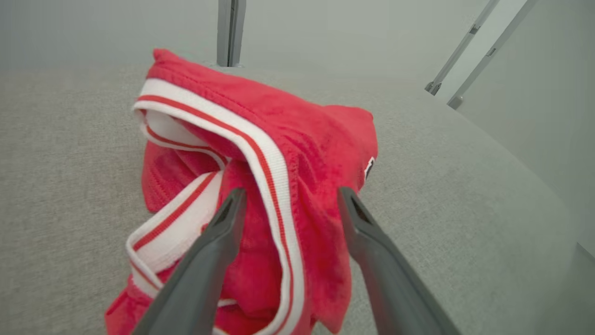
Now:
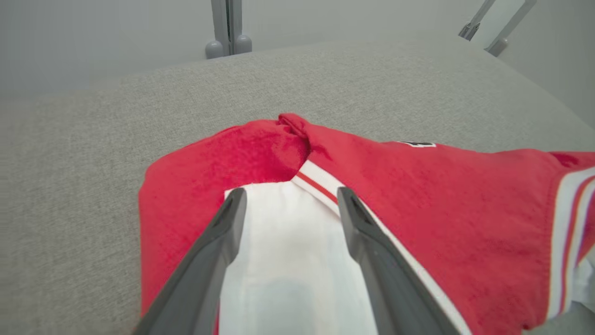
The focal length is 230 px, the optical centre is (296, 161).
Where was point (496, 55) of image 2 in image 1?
[455, 108]
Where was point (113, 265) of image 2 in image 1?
[120, 152]
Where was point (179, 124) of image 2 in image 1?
hidden
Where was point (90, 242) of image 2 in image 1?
[107, 138]
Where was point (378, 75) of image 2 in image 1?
[335, 90]
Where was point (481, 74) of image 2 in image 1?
[421, 105]
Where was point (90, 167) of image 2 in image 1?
[113, 103]
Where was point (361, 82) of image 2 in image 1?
[321, 92]
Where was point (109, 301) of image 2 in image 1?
[113, 169]
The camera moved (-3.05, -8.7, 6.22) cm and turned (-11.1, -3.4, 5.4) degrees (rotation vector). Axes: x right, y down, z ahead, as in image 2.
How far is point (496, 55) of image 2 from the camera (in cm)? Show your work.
In image 1: (455, 108)
Lens distortion: too large to triangulate
Depth by eye ≈ 86.6 cm
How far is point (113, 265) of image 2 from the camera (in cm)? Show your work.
In image 1: (120, 152)
Lens distortion: too large to triangulate
Depth by eye ≈ 12.2 cm
